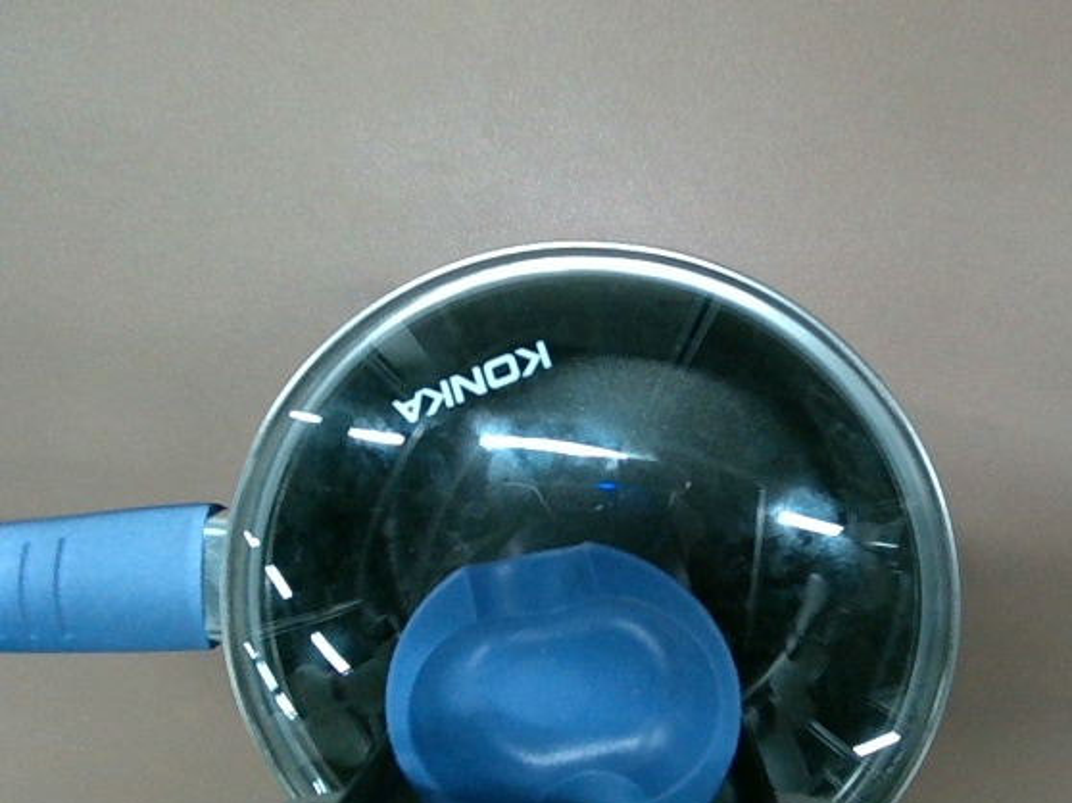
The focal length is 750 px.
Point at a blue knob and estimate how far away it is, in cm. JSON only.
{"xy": [561, 702], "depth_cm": 12.2}
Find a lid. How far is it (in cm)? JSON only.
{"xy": [596, 558], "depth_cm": 13.2}
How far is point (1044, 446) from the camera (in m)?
0.25
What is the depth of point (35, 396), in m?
0.26
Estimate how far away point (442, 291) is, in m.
0.16
